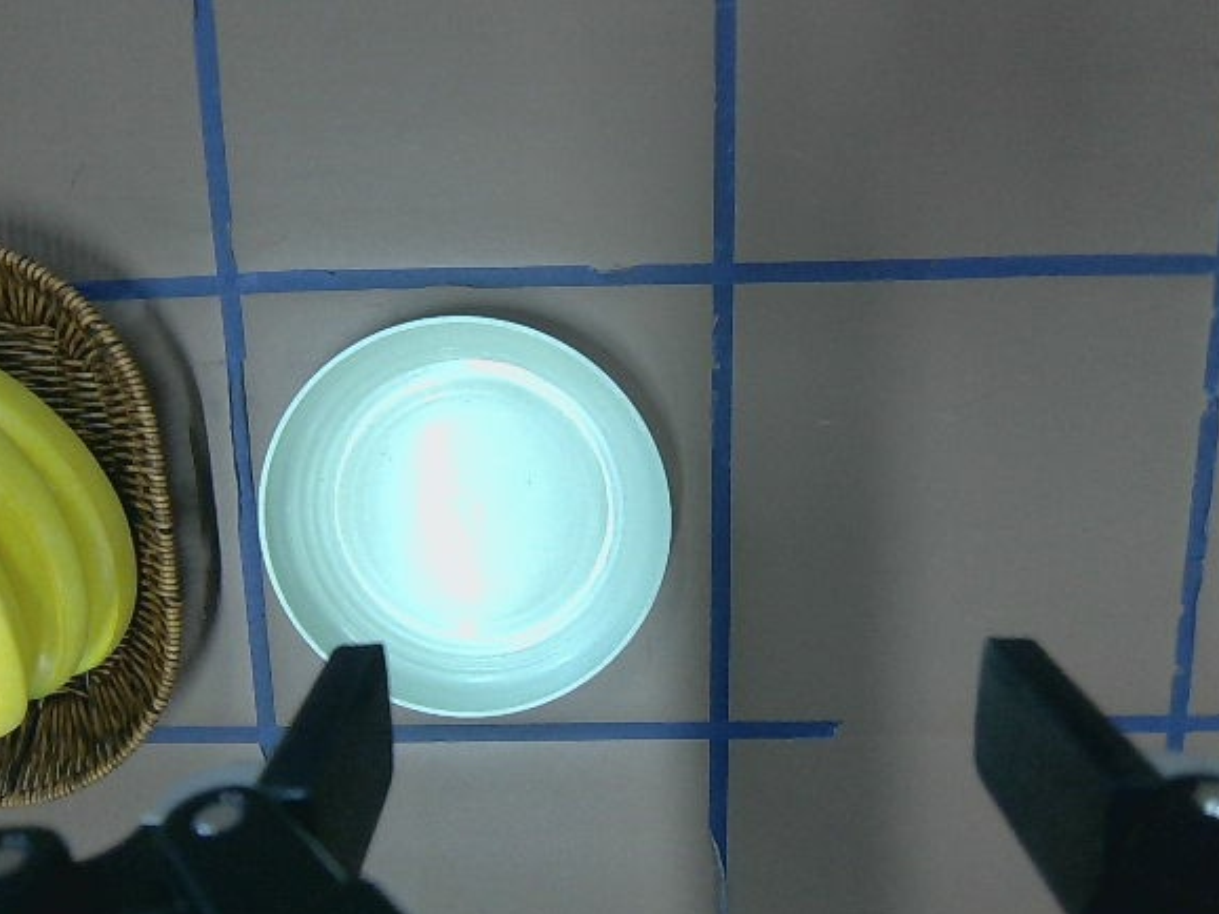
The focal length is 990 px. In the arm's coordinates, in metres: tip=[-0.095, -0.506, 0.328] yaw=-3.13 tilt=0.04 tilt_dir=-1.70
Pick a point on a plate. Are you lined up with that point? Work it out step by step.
Plate: at (464, 510)
Going straight down, the gripper lands at: (646, 401)
Error right in the image ≈ -0.091 m
Error up in the image ≈ -0.052 m
Image right, in the arm's axes = (cos(yaw), sin(yaw)) = (cos(-3.13), sin(-3.13)) = (-1.000, -0.012)
Image up, in the arm's axes = (-sin(yaw), cos(yaw)) = (0.012, -1.000)
Move = error right × image right + error up × image up = -0.091 × (-1.000, -0.012) + (-0.052) × (0.012, -1.000) = (0.090, 0.053) m
New position = tip + move = (-0.095, -0.506) + (0.090, 0.053) = (-0.005, -0.453) m
Distance to move = √(0.090² + 0.053²) = 0.104 m
Lined up (within 0.02 m)? 0.104 ≥ 0.02, so no
